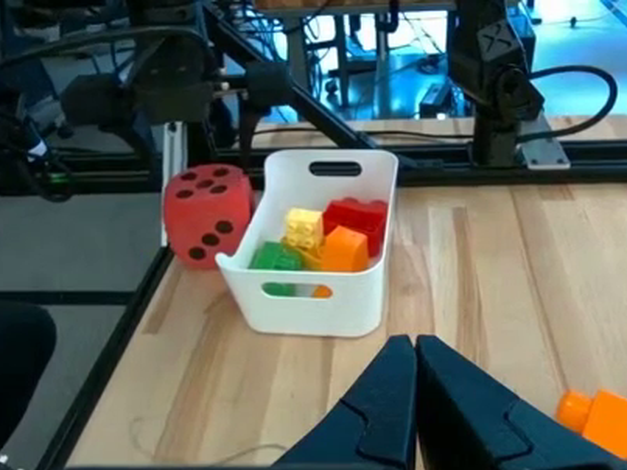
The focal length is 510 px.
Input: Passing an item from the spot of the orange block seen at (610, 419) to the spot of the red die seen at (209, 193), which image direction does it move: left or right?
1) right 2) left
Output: 2
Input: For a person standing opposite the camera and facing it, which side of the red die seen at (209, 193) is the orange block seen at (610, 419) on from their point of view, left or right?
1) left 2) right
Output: 1
